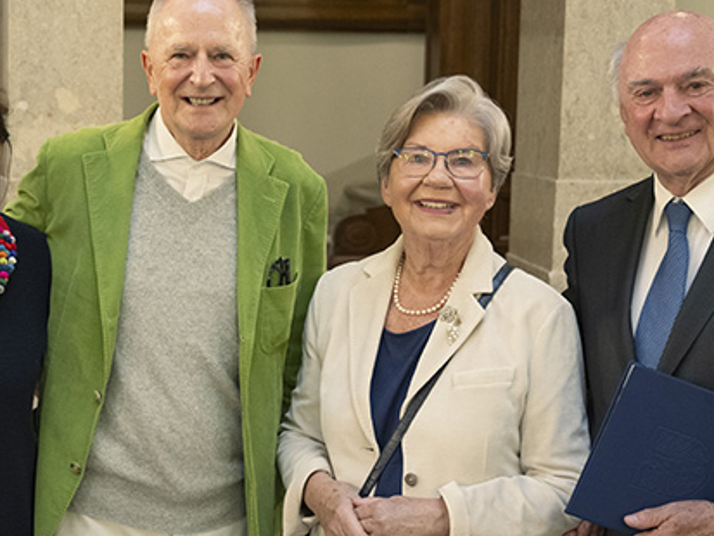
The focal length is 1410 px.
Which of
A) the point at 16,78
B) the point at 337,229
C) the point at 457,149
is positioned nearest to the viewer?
the point at 457,149

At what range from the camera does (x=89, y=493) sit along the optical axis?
2.61 meters

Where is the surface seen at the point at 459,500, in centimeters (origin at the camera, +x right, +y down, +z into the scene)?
(17, 38, 236)

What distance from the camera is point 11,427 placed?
7.96ft

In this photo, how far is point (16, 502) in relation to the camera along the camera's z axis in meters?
2.46

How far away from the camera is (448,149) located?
2.48m

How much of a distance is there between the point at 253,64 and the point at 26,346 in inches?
28.0

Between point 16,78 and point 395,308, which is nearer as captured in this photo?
point 395,308

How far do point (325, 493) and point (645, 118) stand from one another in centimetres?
84

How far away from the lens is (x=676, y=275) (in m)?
2.45

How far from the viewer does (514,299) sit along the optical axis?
250cm

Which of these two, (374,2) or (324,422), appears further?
(374,2)

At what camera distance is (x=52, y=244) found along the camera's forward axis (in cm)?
268

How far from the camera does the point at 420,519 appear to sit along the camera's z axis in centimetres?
236

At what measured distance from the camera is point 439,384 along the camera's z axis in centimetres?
245

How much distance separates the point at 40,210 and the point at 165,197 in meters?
0.28

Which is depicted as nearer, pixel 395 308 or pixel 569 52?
pixel 395 308

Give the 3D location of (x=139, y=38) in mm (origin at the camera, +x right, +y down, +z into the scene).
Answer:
(-1160, -1223, 7513)

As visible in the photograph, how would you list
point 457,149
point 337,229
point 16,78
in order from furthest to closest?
point 337,229, point 16,78, point 457,149

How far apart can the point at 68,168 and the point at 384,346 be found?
2.35 ft

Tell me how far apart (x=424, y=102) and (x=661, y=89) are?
40 cm

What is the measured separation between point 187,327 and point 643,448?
2.84 feet

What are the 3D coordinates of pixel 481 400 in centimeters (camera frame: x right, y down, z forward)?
(21, 22, 243)
